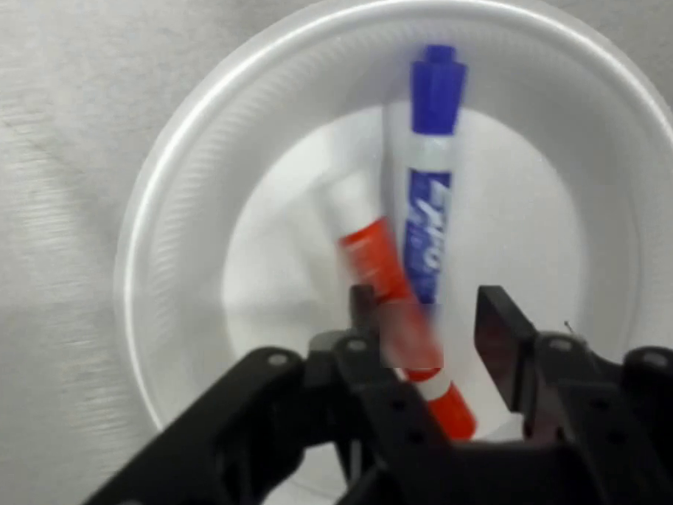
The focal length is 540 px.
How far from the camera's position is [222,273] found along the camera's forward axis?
0.213 metres

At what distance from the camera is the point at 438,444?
0.290 ft

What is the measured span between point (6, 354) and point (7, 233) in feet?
0.165

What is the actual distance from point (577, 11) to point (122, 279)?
199mm

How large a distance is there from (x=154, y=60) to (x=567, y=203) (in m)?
0.171

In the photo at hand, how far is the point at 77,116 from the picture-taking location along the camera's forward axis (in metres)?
0.195

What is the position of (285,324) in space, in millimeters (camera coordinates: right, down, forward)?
(-21, 30, 223)

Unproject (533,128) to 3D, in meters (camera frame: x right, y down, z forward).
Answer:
(0.076, -0.048, 0.211)

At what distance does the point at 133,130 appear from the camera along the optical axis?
19.9 centimetres

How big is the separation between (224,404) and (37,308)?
5.65 inches

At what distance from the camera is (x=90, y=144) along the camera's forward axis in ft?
0.650

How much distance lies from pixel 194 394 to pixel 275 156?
100 millimetres

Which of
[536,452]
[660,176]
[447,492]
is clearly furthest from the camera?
[660,176]

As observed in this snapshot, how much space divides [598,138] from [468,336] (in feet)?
0.313

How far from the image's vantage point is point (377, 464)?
8.9cm

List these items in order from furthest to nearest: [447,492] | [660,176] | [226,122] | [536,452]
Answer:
[660,176] → [226,122] → [536,452] → [447,492]

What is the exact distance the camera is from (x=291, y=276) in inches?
8.60

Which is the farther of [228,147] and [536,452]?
[228,147]

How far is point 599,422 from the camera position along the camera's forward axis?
0.308ft

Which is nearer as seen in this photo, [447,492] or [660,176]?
[447,492]

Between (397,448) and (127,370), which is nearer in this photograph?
(397,448)

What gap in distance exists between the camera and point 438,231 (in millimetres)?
192

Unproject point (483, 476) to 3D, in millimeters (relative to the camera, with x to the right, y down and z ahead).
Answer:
(24, 36, 88)
